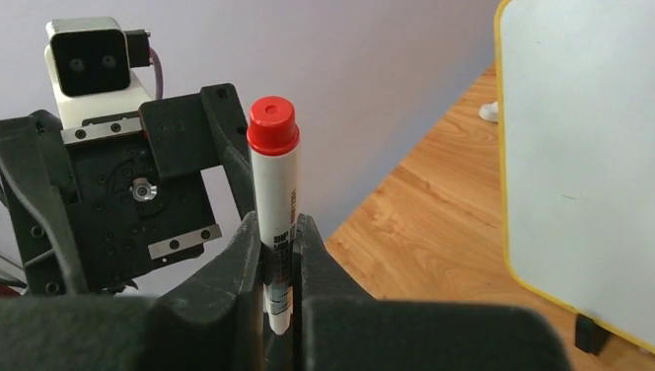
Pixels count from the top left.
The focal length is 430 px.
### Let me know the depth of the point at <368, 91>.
roughly 78.5 cm

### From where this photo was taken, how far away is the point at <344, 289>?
roughly 8.4 cm

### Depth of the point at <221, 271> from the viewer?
roughly 9.3 cm

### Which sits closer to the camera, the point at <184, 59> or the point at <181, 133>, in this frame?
the point at <181, 133>

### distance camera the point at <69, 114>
roughly 23.9 cm

